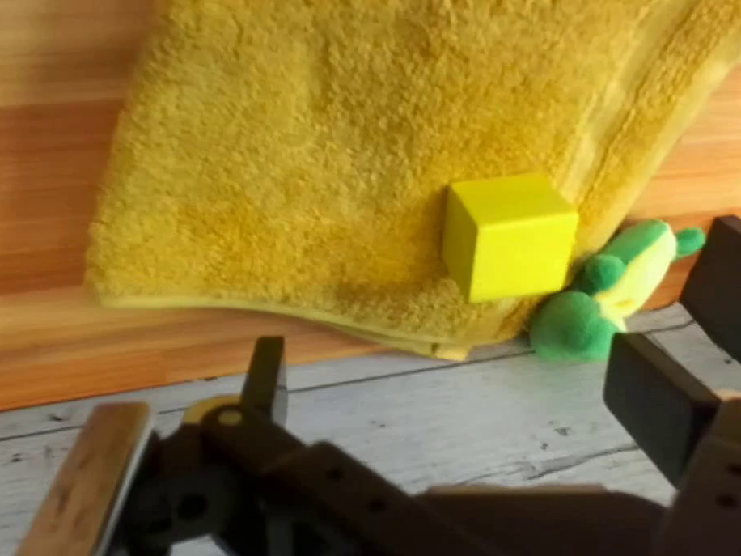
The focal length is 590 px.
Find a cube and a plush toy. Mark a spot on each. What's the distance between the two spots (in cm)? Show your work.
Cube: pixel (509, 231), depth ≈ 17.3 cm
Plush toy: pixel (577, 322), depth ≈ 21.7 cm
Difference across the image ≈ 4.7 cm
Depth difference = 21.7 - 17.3 = 4.4 cm
Straight-line distance = √(difference across the image² + depth difference²) = √(4.7² + 4.4²) = 6.4 cm
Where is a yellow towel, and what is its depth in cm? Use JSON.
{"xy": [318, 108], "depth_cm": 16.6}
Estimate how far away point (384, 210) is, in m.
0.187
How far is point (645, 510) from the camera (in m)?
0.088
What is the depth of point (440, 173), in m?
0.183
